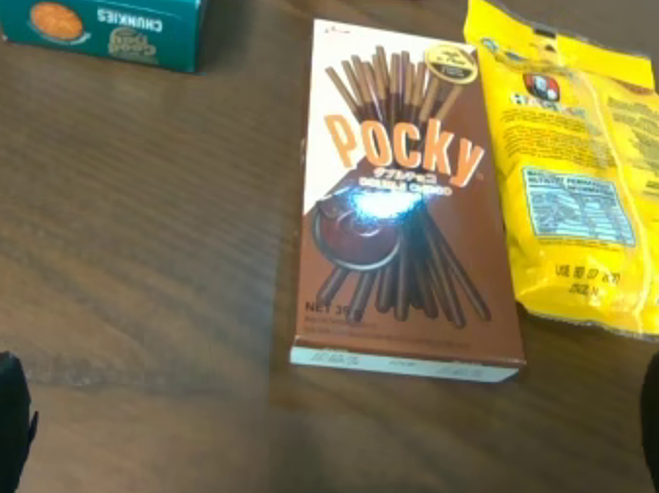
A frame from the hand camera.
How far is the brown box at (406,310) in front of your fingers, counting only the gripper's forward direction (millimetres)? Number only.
98
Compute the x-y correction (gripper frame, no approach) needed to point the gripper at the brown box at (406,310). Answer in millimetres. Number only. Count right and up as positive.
26, -57
